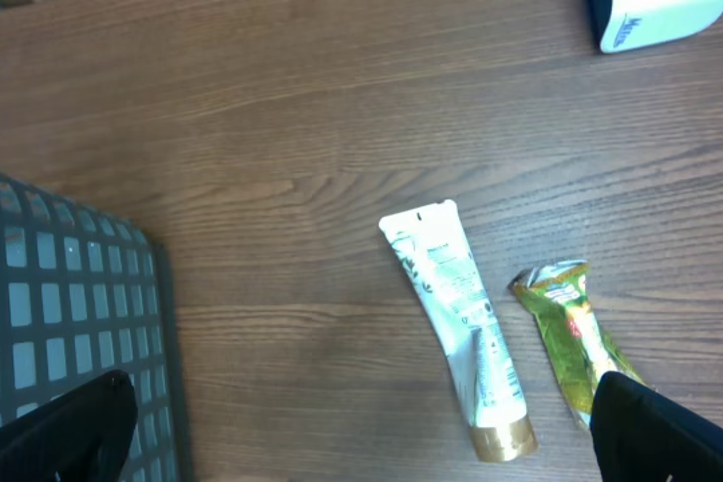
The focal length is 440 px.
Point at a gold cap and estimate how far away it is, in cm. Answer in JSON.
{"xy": [505, 442], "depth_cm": 32.5}
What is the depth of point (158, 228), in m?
0.46
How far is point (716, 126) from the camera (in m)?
0.36
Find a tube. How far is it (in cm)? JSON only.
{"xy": [425, 232], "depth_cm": 37.4}
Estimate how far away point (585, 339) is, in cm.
31.1
